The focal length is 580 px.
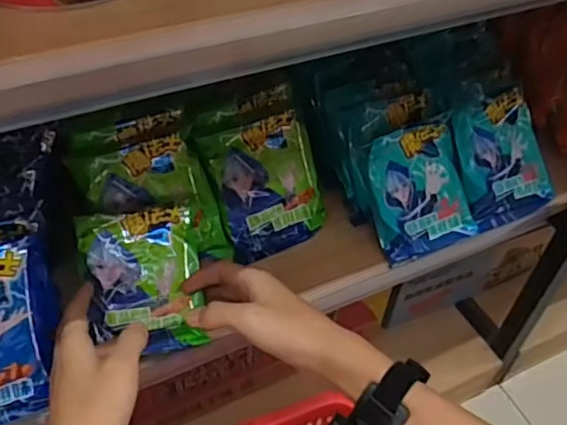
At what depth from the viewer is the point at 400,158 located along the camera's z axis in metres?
0.635

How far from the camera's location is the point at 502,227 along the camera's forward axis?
0.685 metres

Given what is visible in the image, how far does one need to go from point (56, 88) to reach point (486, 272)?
782mm

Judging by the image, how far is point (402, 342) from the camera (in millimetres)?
1004

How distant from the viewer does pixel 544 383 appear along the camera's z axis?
1102mm

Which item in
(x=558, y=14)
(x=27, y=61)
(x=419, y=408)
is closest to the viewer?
(x=27, y=61)

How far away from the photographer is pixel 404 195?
2.080 ft

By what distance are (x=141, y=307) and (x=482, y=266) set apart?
591mm

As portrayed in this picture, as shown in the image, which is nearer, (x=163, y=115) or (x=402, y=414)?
(x=402, y=414)

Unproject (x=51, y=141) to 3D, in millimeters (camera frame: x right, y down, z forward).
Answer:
(-237, -73, 581)

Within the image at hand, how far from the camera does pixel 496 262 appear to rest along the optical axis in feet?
3.100

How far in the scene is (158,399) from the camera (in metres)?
0.748

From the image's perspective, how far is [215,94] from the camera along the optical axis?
0.605 meters

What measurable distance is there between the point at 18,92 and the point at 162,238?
10.51 inches

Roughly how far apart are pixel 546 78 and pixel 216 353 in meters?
0.546

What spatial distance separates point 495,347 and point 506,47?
0.458 m

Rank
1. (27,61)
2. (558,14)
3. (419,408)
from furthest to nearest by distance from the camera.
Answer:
(558,14)
(419,408)
(27,61)

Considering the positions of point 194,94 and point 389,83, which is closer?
point 194,94

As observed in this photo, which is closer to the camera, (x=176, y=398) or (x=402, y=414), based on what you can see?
(x=402, y=414)

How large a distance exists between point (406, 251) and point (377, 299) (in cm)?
27.2

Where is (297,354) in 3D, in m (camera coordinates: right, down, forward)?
(0.011, 0.111, 0.461)

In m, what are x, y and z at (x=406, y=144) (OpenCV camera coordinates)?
(0.133, -0.075, 0.637)

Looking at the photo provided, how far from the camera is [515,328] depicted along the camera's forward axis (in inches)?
34.97
